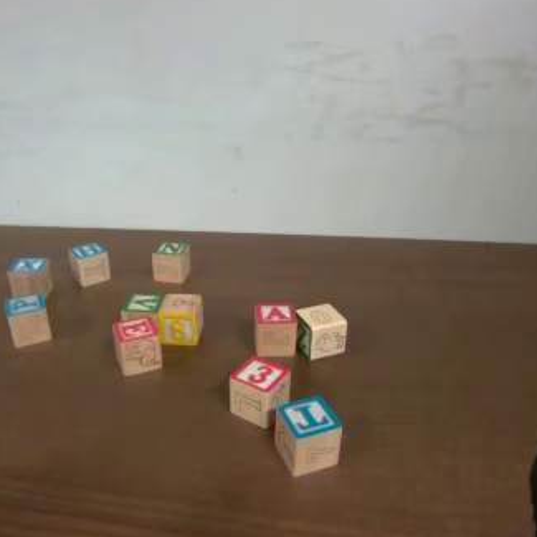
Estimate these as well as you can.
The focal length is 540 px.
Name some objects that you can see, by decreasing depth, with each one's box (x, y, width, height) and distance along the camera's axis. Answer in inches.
wooden alphabet block: [152, 243, 38, 40]; 20.5 in
wooden alphabet block: [69, 243, 42, 45]; 20.3 in
wooden alphabet block: [8, 258, 45, 39]; 19.3 in
wooden alphabet block: [5, 292, 46, 55]; 16.8 in
wooden alphabet block: [159, 294, 44, 51]; 16.6 in
wooden alphabet block: [254, 304, 43, 53]; 16.1 in
wooden alphabet block: [297, 304, 50, 56]; 15.9 in
wooden alphabet block: [112, 316, 50, 61]; 15.5 in
wooden alphabet block: [230, 357, 61, 71]; 13.5 in
wooden alphabet block: [274, 397, 68, 79]; 12.1 in

